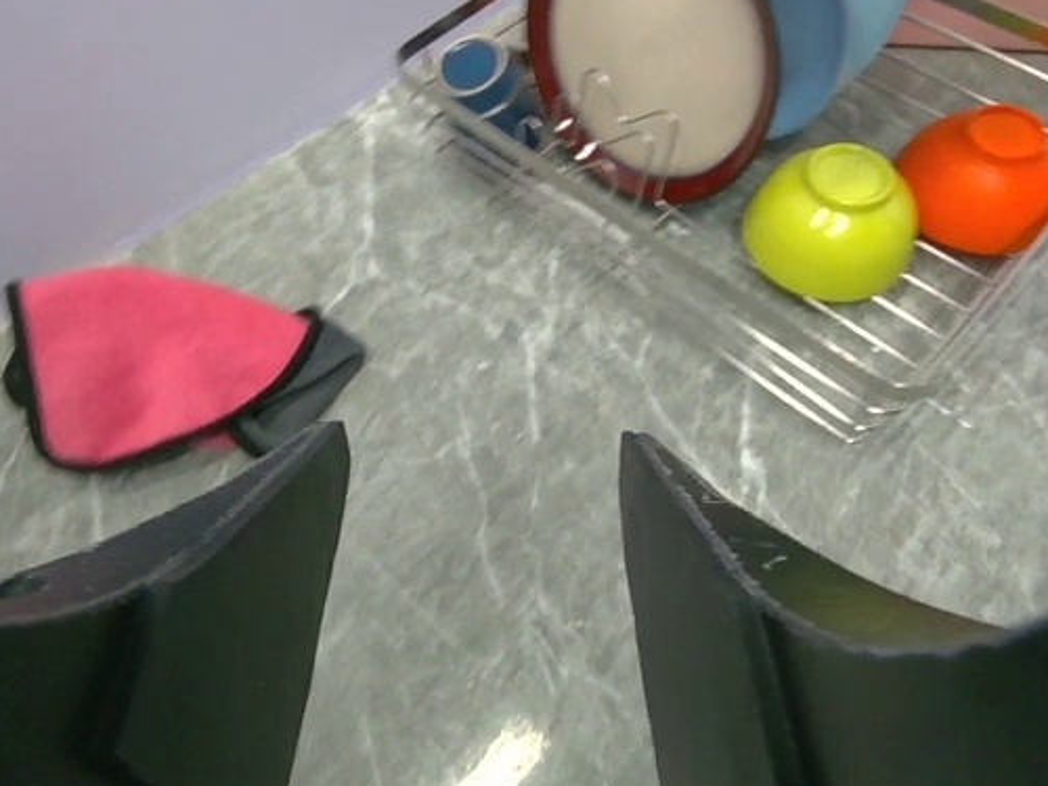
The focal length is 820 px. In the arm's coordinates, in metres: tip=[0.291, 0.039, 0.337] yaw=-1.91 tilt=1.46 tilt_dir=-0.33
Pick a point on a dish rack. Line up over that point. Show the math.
Dish rack: at (849, 365)
Spot straight below the gripper: (565, 730)
Offset right in the picture ≈ 0.185 m
Offset up in the picture ≈ 0.210 m
Picture right, in the arm's axes = (cos(yaw), sin(yaw)) = (cos(-1.91), sin(-1.91)) = (-0.333, -0.943)
Picture up, in the arm's axes = (-sin(yaw), cos(yaw)) = (0.943, -0.333)
Move = offset right * picture right + offset up * picture up = 0.185 * (-0.333, -0.943) + 0.210 * (0.943, -0.333) = (0.136, -0.244) m
Goal = tip + move = (0.291, 0.039) + (0.136, -0.244) = (0.427, -0.205) m
Length of the move = sqrt(0.136^2 + (-0.244)^2) = 0.279 m
Lined up already (within 0.02 m)? 0.279 >= 0.02, so no
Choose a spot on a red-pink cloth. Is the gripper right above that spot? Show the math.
Red-pink cloth: at (143, 359)
Spot straight below the gripper: (565, 730)
Offset right in the picture ≈ -0.266 m
Offset up in the picture ≈ 0.212 m
Picture right, in the arm's axes = (cos(yaw), sin(yaw)) = (cos(-1.91), sin(-1.91)) = (-0.333, -0.943)
Picture up, in the arm's axes = (-sin(yaw), cos(yaw)) = (0.943, -0.333)
Move = offset right * picture right + offset up * picture up = -0.266 * (-0.333, -0.943) + 0.212 * (0.943, -0.333) = (0.288, 0.180) m
Goal = tip + move = (0.291, 0.039) + (0.288, 0.180) = (0.579, 0.219) m
Length of the move = sqrt(0.288^2 + 0.180^2) = 0.340 m
Lined up (within 0.02 m)? 0.340 >= 0.02, so no
